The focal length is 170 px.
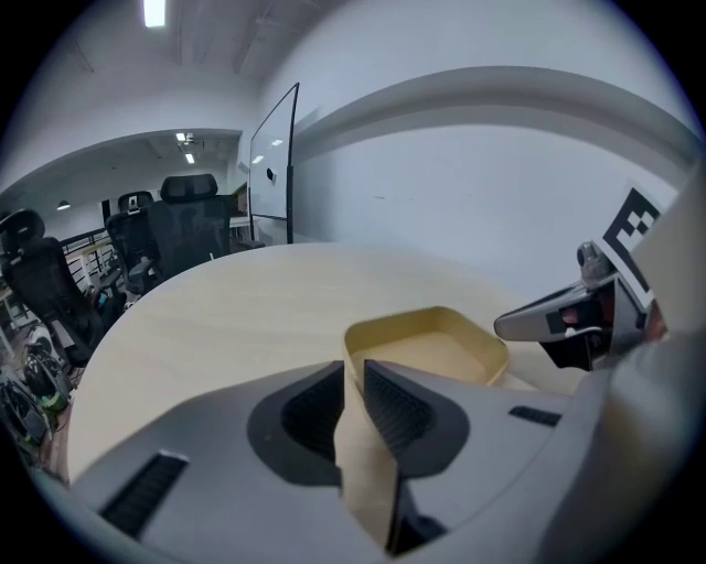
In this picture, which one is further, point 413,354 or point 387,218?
point 387,218

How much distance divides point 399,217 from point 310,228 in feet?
2.87

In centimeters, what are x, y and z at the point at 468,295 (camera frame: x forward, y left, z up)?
(35.7, -28.1, -3.5)

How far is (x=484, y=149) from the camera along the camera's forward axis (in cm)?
41.9

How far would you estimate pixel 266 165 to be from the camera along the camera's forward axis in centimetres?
108.7

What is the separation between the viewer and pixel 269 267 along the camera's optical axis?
1.415 ft

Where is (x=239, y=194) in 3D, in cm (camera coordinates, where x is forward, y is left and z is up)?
(352.6, 293.3, 227.0)

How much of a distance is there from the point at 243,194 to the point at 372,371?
473.7cm

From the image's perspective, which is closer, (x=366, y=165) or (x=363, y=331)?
(x=363, y=331)

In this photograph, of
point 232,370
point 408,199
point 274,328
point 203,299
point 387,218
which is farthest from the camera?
point 387,218

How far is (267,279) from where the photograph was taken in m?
0.36

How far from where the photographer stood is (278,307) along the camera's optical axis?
26.5 cm

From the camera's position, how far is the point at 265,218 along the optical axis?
2.19 metres

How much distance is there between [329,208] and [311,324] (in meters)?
1.09

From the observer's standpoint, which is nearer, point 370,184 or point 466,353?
point 466,353

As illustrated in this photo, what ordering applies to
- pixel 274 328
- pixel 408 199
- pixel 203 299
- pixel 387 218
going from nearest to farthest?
1. pixel 274 328
2. pixel 203 299
3. pixel 408 199
4. pixel 387 218

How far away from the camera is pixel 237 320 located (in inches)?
8.72

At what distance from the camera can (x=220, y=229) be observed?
84.9cm

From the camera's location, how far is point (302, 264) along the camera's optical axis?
470 millimetres

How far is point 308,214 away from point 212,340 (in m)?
1.39

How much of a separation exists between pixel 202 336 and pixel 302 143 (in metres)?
1.65

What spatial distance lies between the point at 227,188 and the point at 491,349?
7.46 meters

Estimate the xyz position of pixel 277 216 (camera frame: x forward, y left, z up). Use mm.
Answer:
(1076, 537, 465)
